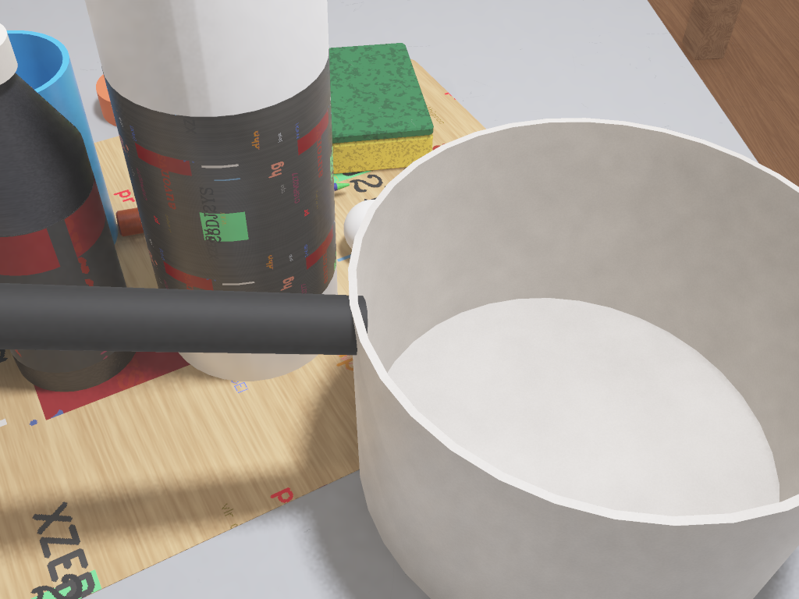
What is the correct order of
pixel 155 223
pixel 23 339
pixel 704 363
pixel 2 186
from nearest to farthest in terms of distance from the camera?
pixel 23 339 → pixel 2 186 → pixel 155 223 → pixel 704 363

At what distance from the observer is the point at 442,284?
1.401ft

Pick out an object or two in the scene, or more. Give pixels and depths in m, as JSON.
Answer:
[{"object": "pot", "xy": [539, 360], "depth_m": 0.432}]

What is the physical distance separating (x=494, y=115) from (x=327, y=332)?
327mm

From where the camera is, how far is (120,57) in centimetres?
30.2

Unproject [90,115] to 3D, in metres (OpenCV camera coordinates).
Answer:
(-0.204, -0.121, 0.570)

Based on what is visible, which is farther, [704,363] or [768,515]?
[704,363]

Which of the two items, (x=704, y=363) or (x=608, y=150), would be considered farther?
(x=704, y=363)

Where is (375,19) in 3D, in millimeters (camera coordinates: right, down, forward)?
(-18, -216, 666)

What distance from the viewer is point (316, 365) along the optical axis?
43.1cm

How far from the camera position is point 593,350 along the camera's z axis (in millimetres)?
438

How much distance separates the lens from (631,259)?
0.43 m

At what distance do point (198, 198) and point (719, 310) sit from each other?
9.81 inches

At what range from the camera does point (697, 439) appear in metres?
0.40

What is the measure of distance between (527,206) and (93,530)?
0.799ft

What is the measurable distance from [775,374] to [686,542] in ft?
0.54

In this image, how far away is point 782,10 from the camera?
2.60 meters

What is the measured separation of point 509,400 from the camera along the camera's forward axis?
41.5cm
